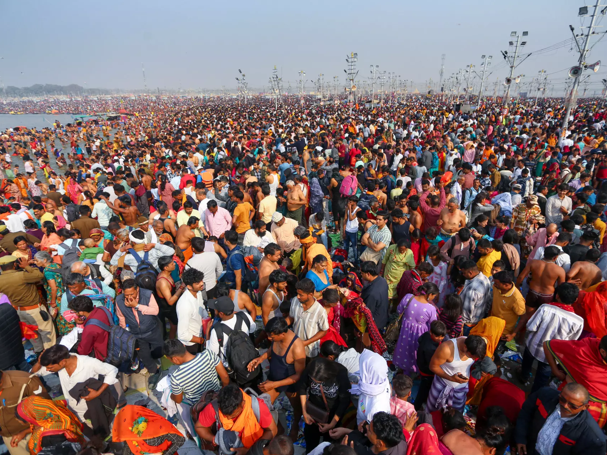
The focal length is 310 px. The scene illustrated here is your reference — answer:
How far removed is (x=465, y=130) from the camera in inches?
568

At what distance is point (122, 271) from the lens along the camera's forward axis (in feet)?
14.3

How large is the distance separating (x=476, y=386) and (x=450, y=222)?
2637 mm

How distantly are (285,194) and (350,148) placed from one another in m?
5.77

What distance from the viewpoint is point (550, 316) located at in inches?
126

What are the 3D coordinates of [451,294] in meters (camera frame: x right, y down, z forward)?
(1.53, 0.69, 3.21)

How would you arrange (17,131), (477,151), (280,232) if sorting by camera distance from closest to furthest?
(280,232) → (477,151) → (17,131)

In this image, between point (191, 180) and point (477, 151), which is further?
point (477, 151)

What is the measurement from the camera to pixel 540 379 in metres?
3.44

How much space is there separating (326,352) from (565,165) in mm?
9500

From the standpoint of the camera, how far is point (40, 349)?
4.70 metres

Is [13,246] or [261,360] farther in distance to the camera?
[13,246]

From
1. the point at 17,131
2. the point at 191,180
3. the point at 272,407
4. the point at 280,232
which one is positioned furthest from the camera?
the point at 17,131

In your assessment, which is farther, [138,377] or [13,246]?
[13,246]

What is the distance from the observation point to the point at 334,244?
298 inches

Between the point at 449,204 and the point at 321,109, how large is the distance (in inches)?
1380

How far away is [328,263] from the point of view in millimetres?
4200

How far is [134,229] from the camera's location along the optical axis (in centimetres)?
489

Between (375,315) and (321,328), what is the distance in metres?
0.84

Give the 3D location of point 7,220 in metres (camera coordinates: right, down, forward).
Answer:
(-6.07, -0.14, 6.48)

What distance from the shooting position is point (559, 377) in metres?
2.85

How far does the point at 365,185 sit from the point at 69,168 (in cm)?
1697

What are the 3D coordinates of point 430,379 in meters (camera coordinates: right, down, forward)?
(1.32, 1.58, 3.23)
